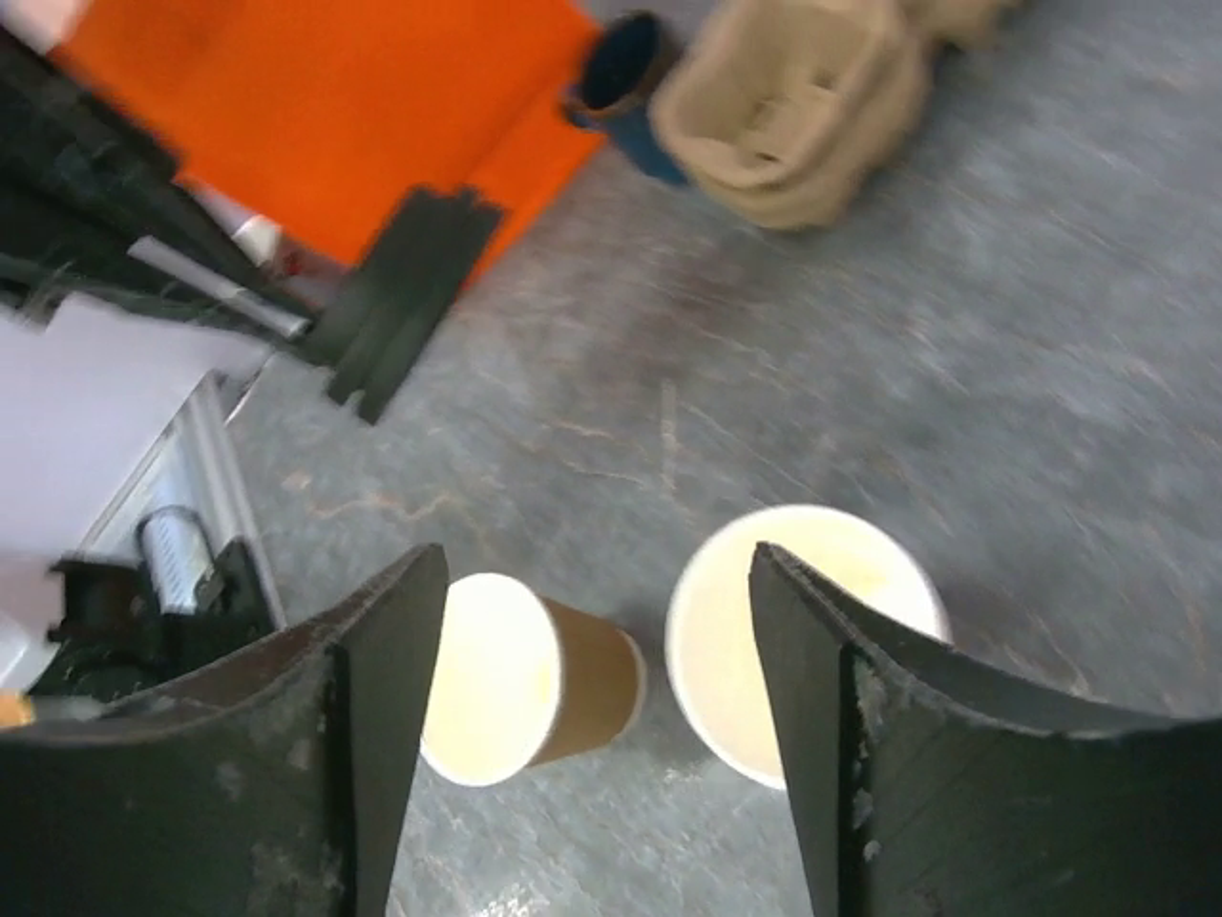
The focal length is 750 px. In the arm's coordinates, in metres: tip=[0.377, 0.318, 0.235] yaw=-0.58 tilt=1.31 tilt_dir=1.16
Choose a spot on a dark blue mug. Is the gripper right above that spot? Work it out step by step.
Dark blue mug: at (634, 52)
Going straight down, the gripper lands at: (873, 671)
Gap right in the picture ≈ -0.062 m
Gap up in the picture ≈ 0.332 m
Picture right, in the arm's axes = (cos(yaw), sin(yaw)) = (cos(-0.58), sin(-0.58)) = (0.836, -0.548)
Picture up, in the arm's axes = (-sin(yaw), cos(yaw)) = (0.548, 0.836)
Move = gap right * picture right + gap up * picture up = -0.062 * (0.836, -0.548) + 0.332 * (0.548, 0.836) = (0.130, 0.312) m
Target = tip + move = (0.377, 0.318) + (0.130, 0.312) = (0.507, 0.630) m
Distance to move = sqrt(0.130^2 + 0.312^2) = 0.338 m
Lined up (within 0.02 m)? 0.338 >= 0.02, so no
